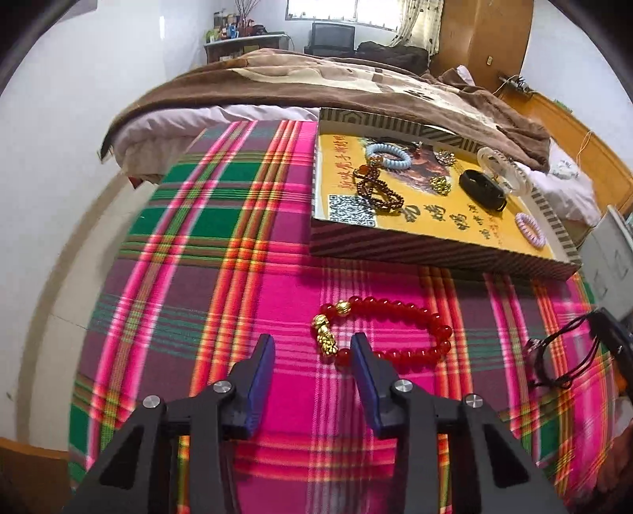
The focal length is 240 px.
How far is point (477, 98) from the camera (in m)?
0.962
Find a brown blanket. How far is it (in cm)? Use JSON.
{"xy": [264, 77], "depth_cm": 57.2}
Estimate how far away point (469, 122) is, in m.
0.641
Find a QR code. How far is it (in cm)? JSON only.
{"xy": [346, 209], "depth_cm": 19.5}
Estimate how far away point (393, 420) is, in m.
0.065
